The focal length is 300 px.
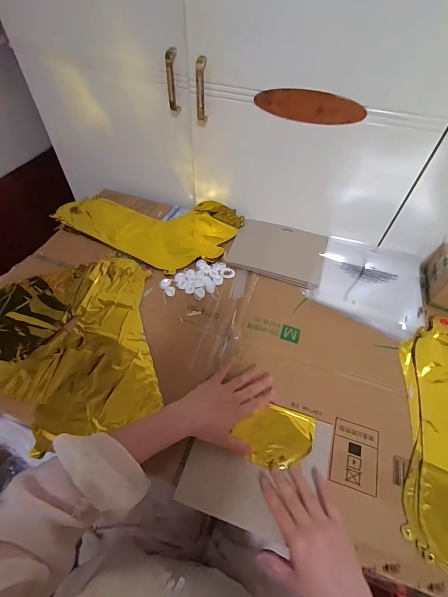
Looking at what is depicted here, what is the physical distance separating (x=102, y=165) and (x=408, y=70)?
0.809 m

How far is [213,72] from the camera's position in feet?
1.822

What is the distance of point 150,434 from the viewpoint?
1.256 feet

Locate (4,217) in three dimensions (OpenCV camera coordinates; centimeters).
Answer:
(-69.4, -25.5, 94.7)

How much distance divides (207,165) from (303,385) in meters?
0.518

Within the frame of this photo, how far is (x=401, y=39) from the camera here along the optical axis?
543mm

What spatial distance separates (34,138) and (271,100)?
3.435 feet

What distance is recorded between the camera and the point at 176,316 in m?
0.574

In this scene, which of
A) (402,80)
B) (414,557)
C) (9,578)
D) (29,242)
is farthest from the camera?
(29,242)

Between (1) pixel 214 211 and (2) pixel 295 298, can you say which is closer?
(2) pixel 295 298

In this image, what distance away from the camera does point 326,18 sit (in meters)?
0.552

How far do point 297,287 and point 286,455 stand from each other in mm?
319

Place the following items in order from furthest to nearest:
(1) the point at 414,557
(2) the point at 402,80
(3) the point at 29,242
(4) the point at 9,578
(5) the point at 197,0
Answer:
(3) the point at 29,242 > (2) the point at 402,80 > (5) the point at 197,0 > (1) the point at 414,557 > (4) the point at 9,578

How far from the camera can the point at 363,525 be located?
395mm

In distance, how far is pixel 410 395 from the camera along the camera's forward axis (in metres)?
0.496

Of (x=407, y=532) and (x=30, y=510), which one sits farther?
(x=407, y=532)

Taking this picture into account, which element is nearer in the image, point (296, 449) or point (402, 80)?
point (296, 449)

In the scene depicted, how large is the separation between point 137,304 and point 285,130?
1.511 feet

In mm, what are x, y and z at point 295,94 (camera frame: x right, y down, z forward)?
(130, -368, 542)

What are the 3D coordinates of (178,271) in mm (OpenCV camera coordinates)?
(-96, -56, 632)

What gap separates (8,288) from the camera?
596mm

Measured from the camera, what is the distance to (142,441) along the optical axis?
0.380m

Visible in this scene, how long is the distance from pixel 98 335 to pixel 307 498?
1.344ft
